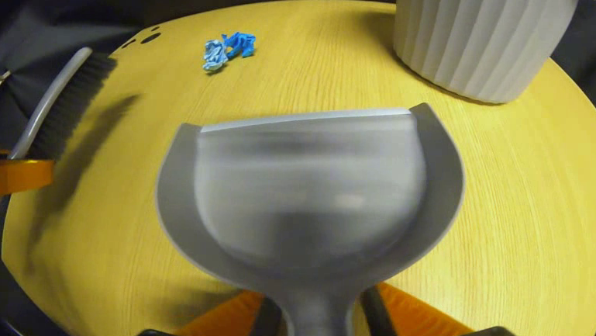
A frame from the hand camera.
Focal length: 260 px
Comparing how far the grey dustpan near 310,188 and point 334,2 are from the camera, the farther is point 334,2.
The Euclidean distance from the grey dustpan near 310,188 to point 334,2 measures 20 inches.
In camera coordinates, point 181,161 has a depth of 7 inches.
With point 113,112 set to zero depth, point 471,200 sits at -5 inches.
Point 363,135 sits 7 inches from the camera.
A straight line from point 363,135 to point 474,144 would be 4 inches long.
